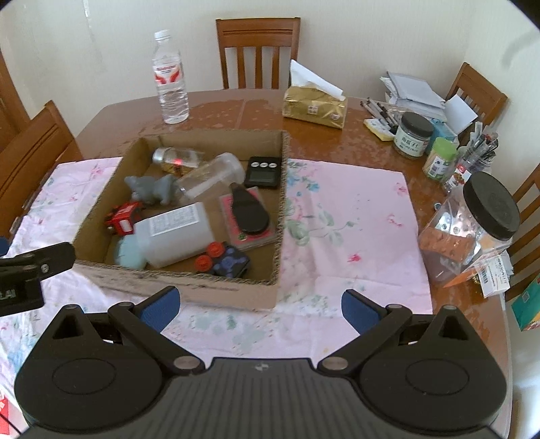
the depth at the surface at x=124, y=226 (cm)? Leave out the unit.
28.7
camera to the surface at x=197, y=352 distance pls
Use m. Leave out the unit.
0.252
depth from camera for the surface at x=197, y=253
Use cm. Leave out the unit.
28.6
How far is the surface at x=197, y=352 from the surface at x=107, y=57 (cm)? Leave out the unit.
153.4
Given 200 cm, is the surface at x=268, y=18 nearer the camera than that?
yes
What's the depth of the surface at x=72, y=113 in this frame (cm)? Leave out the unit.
122.4
